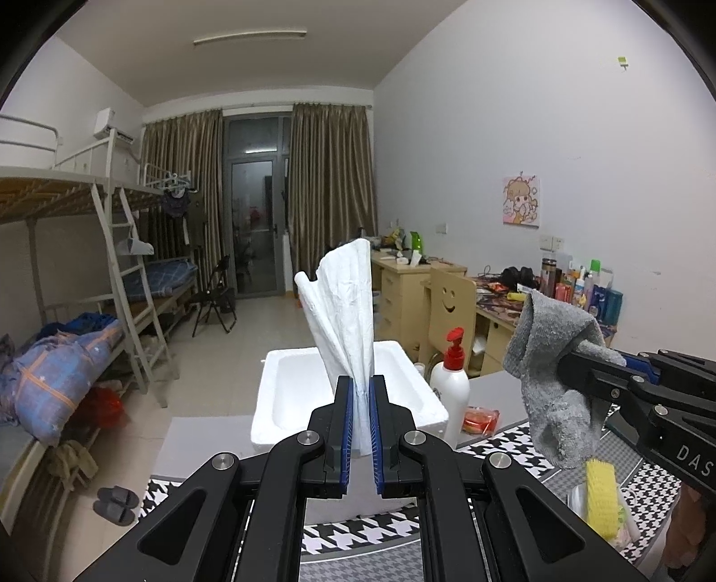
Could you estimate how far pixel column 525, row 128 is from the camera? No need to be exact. 122cm.
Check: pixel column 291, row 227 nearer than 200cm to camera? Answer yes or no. No.
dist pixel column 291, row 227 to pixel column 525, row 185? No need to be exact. 289cm.
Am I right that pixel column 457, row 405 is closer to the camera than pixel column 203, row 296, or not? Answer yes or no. Yes.
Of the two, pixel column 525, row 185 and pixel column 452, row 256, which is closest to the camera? Pixel column 525, row 185.
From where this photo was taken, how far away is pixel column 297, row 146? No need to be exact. 331cm.
